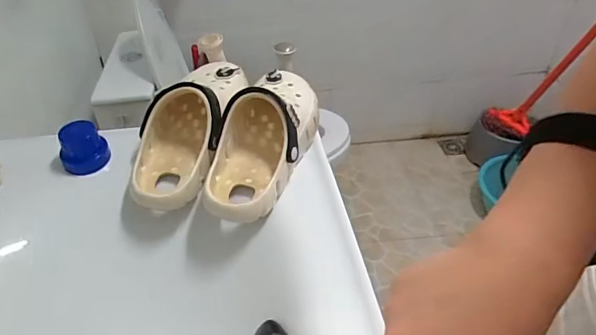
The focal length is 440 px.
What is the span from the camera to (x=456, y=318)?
0.245 meters

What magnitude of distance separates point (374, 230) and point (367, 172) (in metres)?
0.319

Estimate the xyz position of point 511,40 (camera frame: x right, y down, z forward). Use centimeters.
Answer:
(83.4, -50.2, 177.8)

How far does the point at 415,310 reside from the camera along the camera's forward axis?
0.833 feet

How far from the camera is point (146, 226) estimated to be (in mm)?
532

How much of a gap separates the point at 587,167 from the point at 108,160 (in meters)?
0.528

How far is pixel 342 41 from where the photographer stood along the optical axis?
145.5cm

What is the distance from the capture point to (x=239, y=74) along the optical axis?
60.7cm

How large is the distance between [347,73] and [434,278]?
1.463 m

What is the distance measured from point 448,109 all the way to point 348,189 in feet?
1.926

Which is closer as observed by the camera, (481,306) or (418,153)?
(481,306)

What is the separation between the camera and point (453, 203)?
1.723 metres

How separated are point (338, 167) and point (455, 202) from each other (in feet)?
1.526

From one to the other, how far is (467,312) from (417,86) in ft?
5.512

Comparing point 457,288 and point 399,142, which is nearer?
point 457,288

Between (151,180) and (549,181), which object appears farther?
(151,180)

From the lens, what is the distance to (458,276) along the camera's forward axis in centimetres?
24.9

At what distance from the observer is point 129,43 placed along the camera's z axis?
118.9cm

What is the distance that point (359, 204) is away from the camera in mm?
1706

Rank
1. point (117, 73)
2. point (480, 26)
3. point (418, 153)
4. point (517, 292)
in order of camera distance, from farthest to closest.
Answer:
point (418, 153) → point (480, 26) → point (117, 73) → point (517, 292)

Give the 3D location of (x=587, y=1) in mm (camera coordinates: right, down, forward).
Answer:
(1085, -629, 1723)

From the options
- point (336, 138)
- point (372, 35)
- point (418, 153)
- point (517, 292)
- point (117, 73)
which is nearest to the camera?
point (517, 292)

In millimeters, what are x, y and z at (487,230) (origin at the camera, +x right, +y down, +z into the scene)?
(102, 34, 251)
